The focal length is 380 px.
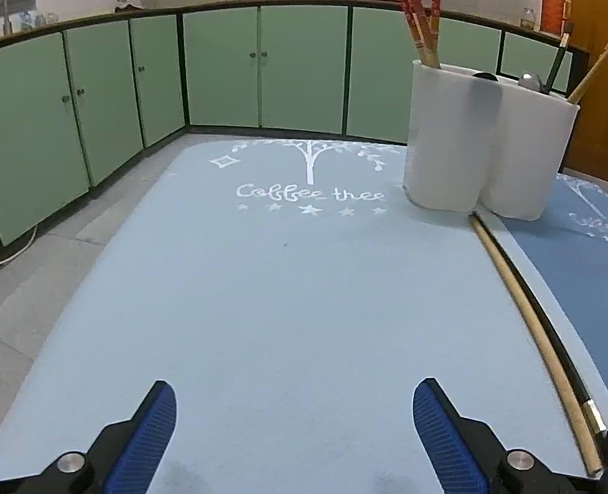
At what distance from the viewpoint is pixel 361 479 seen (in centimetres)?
13.1

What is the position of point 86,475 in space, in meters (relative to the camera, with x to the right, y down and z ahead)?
(-0.046, 0.047, 0.060)

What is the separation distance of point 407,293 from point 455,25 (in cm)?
175.6

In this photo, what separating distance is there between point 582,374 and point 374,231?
180 millimetres

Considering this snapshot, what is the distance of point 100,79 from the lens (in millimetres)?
1338

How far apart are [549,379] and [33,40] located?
61.18 inches

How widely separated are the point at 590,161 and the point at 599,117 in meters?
0.320

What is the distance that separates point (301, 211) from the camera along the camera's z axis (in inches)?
12.07

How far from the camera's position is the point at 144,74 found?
1.632 metres

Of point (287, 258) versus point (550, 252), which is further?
point (550, 252)

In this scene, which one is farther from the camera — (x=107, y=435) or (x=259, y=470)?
(x=259, y=470)

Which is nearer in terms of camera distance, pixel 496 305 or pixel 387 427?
pixel 387 427

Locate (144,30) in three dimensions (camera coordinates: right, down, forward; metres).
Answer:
(-0.765, -1.082, 1.535)

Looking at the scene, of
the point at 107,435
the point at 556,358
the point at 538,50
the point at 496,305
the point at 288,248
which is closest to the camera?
the point at 107,435

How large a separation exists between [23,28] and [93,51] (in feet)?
1.935

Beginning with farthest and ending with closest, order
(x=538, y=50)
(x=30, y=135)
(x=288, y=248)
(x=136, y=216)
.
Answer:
1. (x=538, y=50)
2. (x=30, y=135)
3. (x=136, y=216)
4. (x=288, y=248)

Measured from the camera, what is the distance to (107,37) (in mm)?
1306

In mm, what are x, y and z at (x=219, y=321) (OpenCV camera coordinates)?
(-47, 41, 204)

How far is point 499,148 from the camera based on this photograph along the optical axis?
0.953 ft

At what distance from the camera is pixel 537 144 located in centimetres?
27.7

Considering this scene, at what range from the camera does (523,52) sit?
142.0cm

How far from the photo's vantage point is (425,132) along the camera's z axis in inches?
11.45
